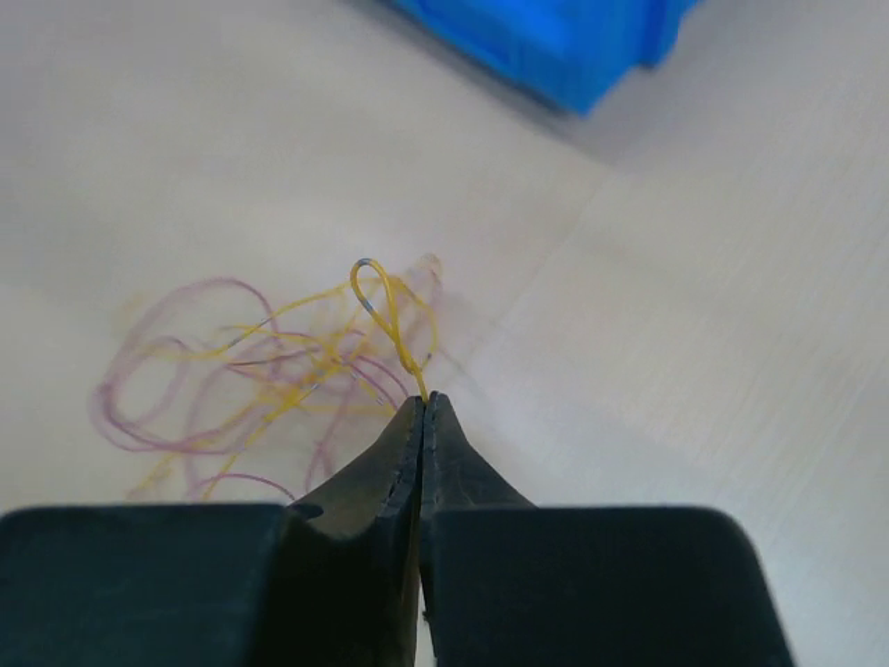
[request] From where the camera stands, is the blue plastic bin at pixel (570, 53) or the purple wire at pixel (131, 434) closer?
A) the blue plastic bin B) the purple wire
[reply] A
